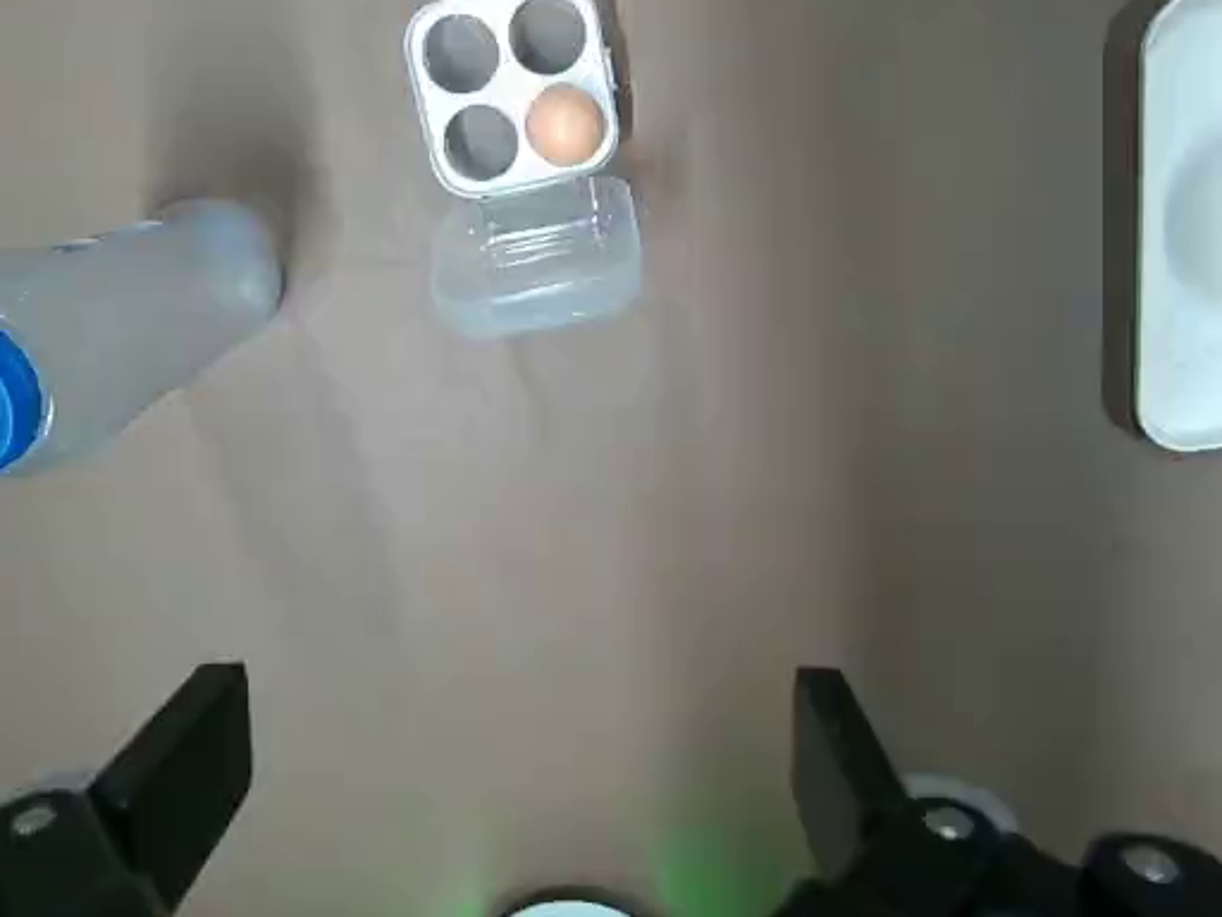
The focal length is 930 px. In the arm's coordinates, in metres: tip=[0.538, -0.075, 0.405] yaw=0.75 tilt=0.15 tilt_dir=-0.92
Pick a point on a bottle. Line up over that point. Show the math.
Bottle: pixel (72, 335)
Going straight down, the gripper lands at: (578, 323)
Gap right in the image ≈ -0.191 m
Gap up in the image ≈ 0.013 m
Image right, in the arm's axes = (cos(yaw), sin(yaw)) = (cos(0.75), sin(0.75)) = (0.732, 0.682)
Image up, in the arm's axes = (-sin(yaw), cos(yaw)) = (-0.682, 0.732)
Move = gap right * image right + gap up * image up = -0.191 * (0.732, 0.682) + 0.013 * (-0.682, 0.732) = (-0.149, -0.121) m
Target = tip + move = (0.538, -0.075) + (-0.149, -0.121) = (0.389, -0.196) m
Length of the move = sqrt((-0.149)^2 + (-0.121)^2) = 0.192 m
Already lined up (within 0.02 m)? 0.192 >= 0.02, so no
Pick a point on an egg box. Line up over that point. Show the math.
Egg box: pixel (502, 96)
Going straight down, the gripper lands at: (578, 323)
Gap right in the image ≈ -0.043 m
Gap up in the image ≈ 0.104 m
Image right, in the arm's axes = (cos(yaw), sin(yaw)) = (cos(0.75), sin(0.75)) = (0.732, 0.682)
Image up, in the arm's axes = (-sin(yaw), cos(yaw)) = (-0.682, 0.732)
Move = gap right * image right + gap up * image up = -0.043 * (0.732, 0.682) + 0.104 * (-0.682, 0.732) = (-0.102, 0.047) m
Target = tip + move = (0.538, -0.075) + (-0.102, 0.047) = (0.436, -0.028) m
Length of the move = sqrt((-0.102)^2 + 0.047^2) = 0.112 m
Already lined up (within 0.02 m)? 0.112 >= 0.02, so no
